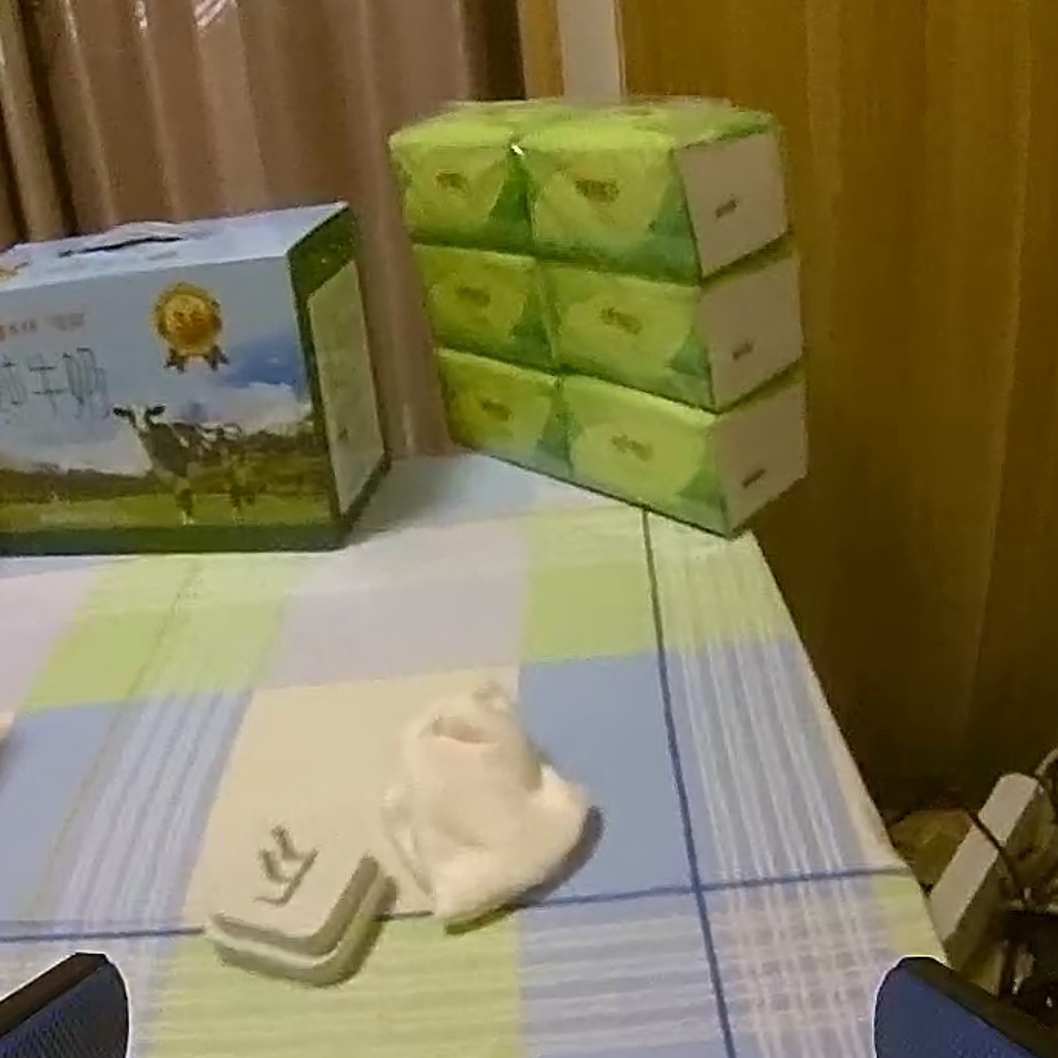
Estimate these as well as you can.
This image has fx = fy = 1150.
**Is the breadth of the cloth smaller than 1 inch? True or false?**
false

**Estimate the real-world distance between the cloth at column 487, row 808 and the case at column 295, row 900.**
roughly 4 inches

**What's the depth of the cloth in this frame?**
roughly 19 inches

